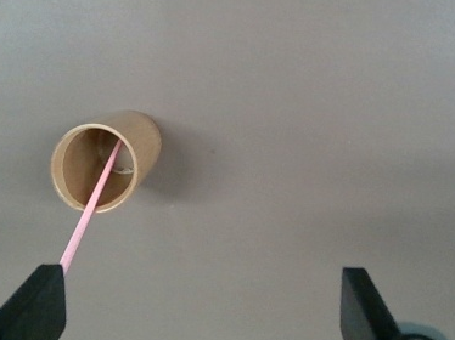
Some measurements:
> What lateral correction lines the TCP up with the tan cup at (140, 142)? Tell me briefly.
0.081m left.
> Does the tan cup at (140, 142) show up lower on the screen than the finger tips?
No.
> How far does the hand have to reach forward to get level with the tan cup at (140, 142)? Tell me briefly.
Still 0.293m.
